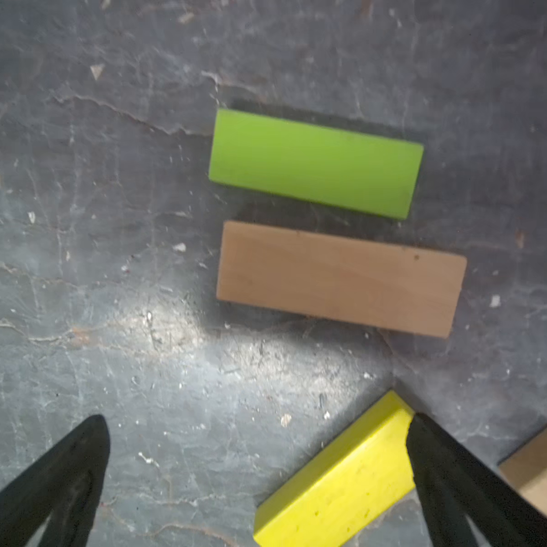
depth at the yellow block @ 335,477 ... 13.3 centimeters.
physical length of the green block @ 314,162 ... 7.7 centimeters.
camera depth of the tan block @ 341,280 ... 11.9 centimeters.
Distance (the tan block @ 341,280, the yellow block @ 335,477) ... 8.2 centimeters.
